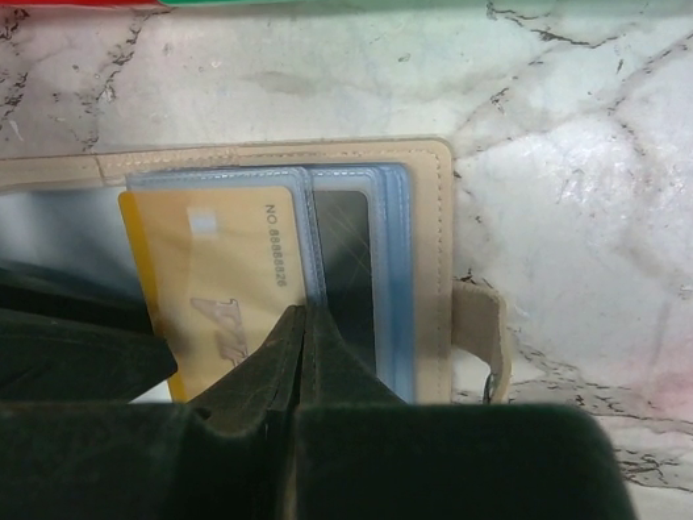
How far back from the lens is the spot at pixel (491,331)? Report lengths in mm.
141 mm.
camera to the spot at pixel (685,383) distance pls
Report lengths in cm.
15.1 cm.
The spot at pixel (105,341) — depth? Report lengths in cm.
14.5 cm.
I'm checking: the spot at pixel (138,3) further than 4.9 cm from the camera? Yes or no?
Yes.
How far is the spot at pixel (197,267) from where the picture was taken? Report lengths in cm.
15.3 cm.
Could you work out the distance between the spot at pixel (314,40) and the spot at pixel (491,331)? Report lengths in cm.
8.9 cm.
